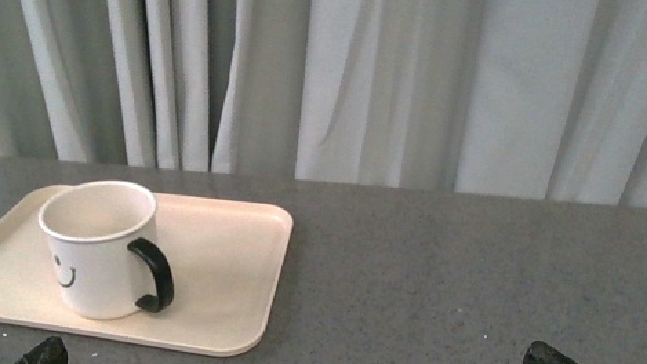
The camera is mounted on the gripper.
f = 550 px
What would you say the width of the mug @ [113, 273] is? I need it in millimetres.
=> Around 83 millimetres.
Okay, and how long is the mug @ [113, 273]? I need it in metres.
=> Around 0.122 metres.
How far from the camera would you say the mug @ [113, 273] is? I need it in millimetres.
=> Around 432 millimetres.
